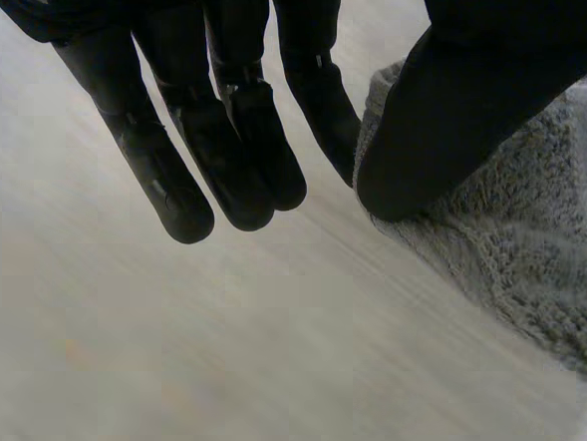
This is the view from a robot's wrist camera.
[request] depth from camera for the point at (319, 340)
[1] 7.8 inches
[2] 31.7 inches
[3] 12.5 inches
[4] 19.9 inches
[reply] 4
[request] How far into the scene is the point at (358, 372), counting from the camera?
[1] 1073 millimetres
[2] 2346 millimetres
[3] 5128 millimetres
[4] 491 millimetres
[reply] 4
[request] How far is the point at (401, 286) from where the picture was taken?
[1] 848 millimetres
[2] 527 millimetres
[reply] 2
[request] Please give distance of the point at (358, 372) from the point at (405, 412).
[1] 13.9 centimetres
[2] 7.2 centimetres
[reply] 2
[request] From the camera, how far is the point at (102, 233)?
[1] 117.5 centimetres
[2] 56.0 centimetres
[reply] 2
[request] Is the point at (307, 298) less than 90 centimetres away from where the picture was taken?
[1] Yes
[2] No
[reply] 1
